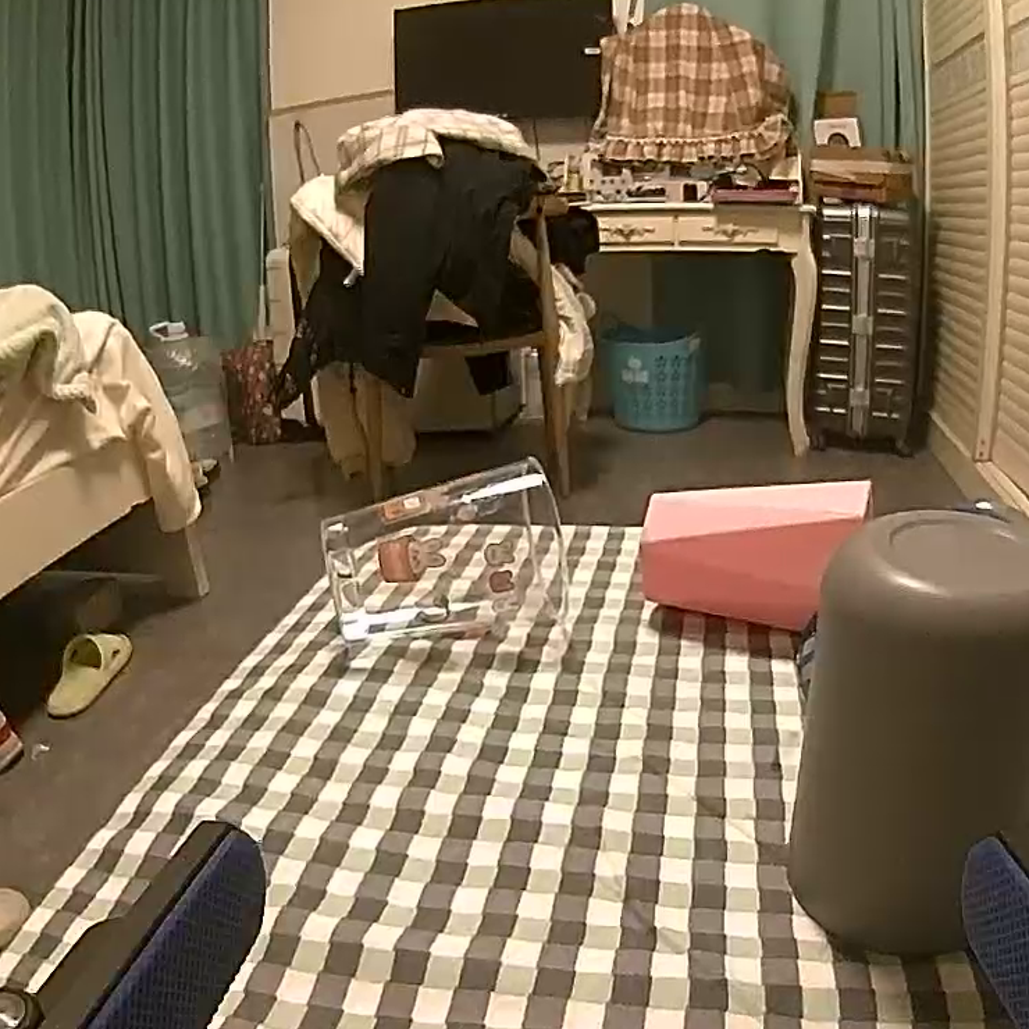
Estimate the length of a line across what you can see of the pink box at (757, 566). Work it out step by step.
Real span ≈ 5.7 cm
Opposite edges: (754, 488), (760, 624)
Span in the image = sqrt((760 - 754)^2 + (624 - 488)^2) = 136 px
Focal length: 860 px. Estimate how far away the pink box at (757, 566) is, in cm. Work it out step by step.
Distance from the camera = focal length * real span / span in the image = 860 * 5.7 / 136 = 36.0 cm
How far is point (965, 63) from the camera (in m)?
1.81
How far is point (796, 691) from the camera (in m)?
0.32
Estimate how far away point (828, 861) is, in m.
0.21
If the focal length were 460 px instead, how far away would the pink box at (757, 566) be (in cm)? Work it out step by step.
Distance from the camera = focal length * real span / span in the image = 460 * 5.7 / 136 = 19.3 cm
